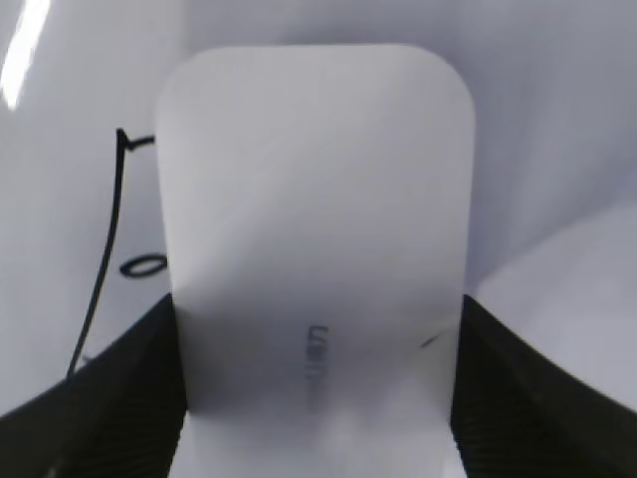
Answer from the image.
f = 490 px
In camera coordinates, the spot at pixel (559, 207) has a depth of 0.144 meters.
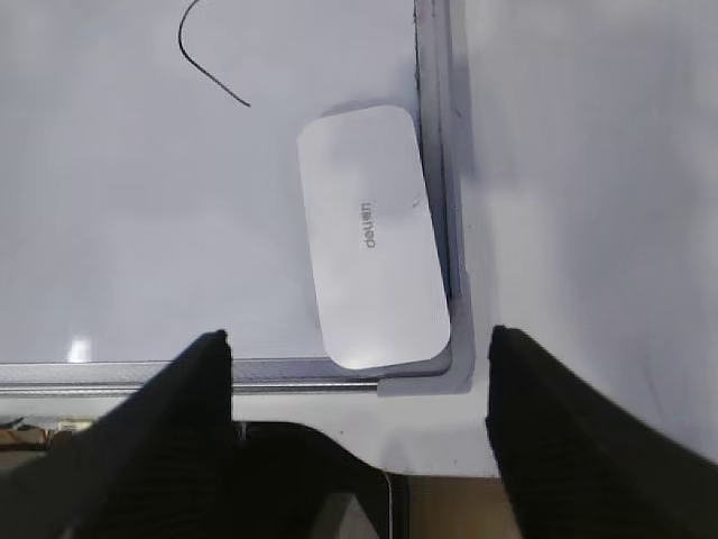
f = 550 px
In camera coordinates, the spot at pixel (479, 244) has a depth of 0.307 meters.
